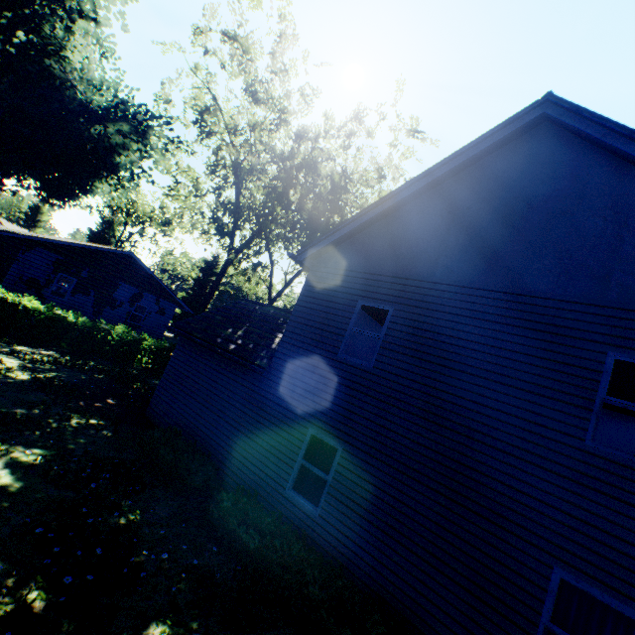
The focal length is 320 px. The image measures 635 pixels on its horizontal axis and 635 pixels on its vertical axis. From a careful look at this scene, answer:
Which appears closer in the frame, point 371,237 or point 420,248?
point 420,248

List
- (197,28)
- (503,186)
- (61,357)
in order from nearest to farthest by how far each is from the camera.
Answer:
1. (503,186)
2. (61,357)
3. (197,28)

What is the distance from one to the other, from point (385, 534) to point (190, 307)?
49989 mm

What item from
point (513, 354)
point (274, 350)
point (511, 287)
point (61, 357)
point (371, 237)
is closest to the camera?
point (513, 354)

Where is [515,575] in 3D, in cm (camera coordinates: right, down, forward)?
(314, 410, 504)

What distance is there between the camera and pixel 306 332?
356 inches

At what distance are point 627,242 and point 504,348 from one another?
110 inches

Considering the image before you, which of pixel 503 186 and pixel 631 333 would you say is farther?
pixel 503 186

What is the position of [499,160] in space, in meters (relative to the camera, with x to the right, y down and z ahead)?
(4.38, -3.78, 7.64)

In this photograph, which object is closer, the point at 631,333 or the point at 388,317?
the point at 631,333

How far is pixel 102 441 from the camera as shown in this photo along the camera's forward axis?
343 inches

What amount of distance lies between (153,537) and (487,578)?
19.3 ft

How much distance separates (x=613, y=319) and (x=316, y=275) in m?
6.73

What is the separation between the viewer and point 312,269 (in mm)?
9781

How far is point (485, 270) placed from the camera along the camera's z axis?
6.92 m

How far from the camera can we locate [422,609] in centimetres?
552

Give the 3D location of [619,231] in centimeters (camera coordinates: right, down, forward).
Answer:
(556, -158, 585)

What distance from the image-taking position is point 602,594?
4480 millimetres

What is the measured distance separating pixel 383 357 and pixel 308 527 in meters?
4.16

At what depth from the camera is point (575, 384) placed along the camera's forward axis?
544 centimetres

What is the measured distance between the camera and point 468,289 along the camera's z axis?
6980 mm

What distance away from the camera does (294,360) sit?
8.94 metres

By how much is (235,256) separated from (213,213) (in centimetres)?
404
